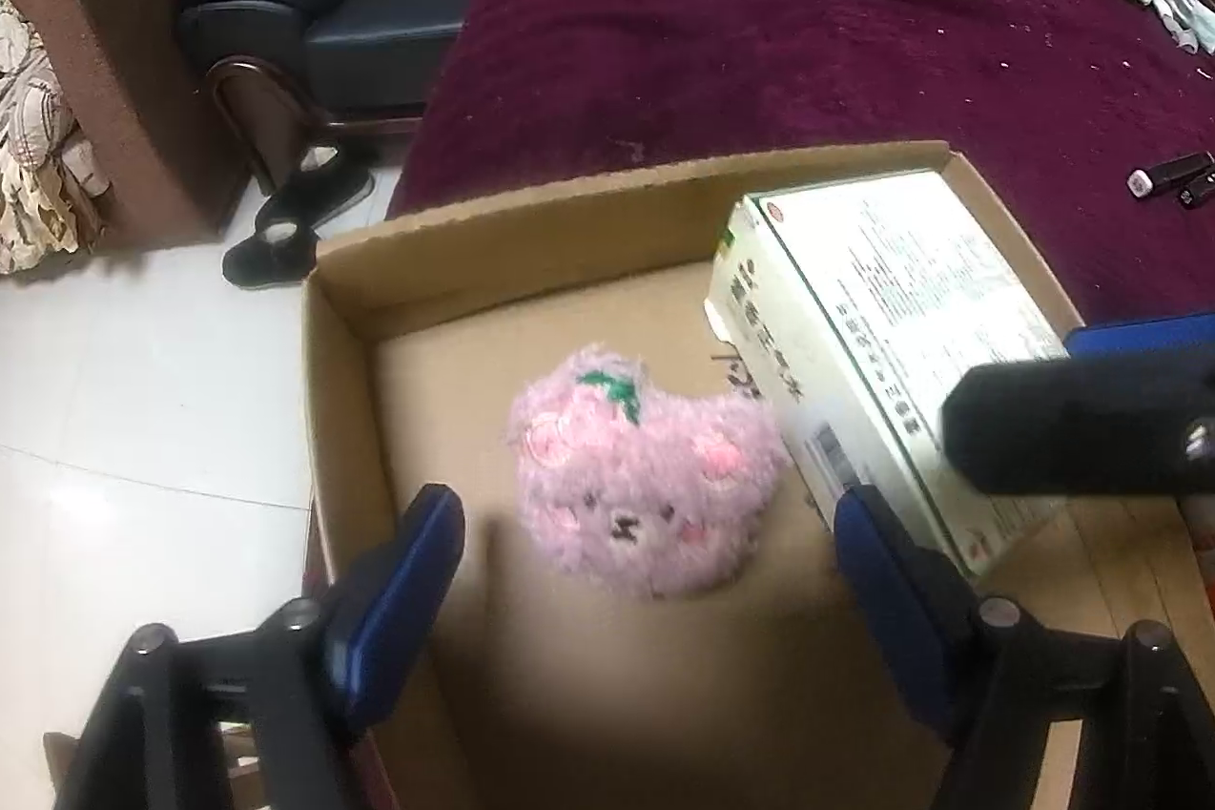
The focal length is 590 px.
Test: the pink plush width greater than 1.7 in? Yes.
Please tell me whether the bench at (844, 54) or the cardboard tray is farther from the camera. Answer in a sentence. Ranking the bench and the cardboard tray by depth, the farther comes out as the bench.
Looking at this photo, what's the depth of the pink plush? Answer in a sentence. From where the picture was taken, the pink plush is about 4.4 in away.
